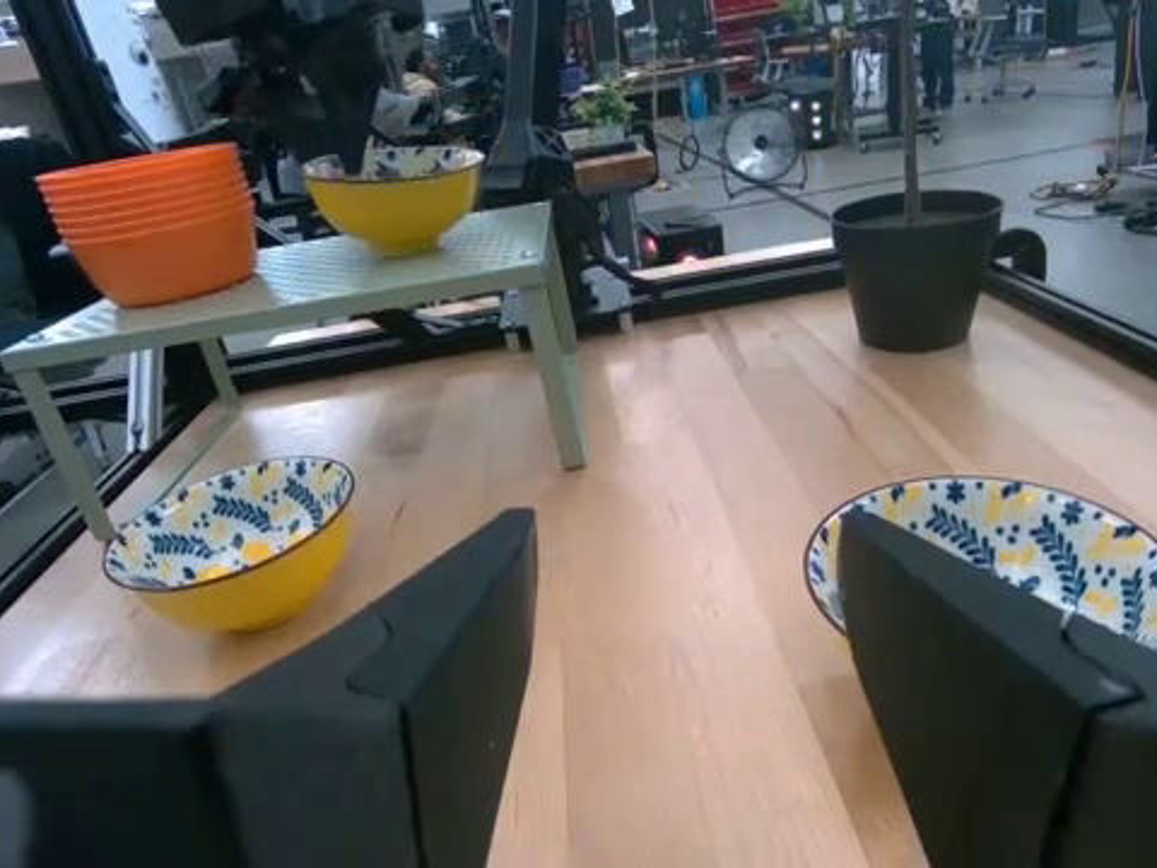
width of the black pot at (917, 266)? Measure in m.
About 0.108 m.
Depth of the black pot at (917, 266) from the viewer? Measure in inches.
About 23.9 in.
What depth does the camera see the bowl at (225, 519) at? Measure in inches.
About 18.9 in.
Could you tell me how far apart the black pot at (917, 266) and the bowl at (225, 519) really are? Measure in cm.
About 52.8 cm.
